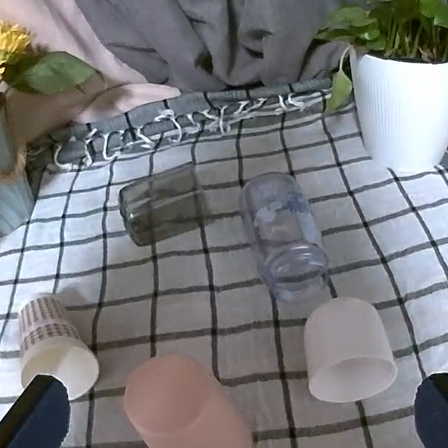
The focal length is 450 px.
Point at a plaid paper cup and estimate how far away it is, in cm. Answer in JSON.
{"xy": [55, 346], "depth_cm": 34.1}
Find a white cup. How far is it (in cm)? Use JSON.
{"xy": [346, 348], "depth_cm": 30.6}
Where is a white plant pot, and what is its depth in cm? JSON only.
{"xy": [409, 110], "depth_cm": 43.7}
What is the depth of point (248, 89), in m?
0.64
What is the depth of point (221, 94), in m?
0.62
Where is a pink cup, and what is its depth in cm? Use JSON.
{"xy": [187, 419], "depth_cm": 24.1}
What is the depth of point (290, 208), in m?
0.40
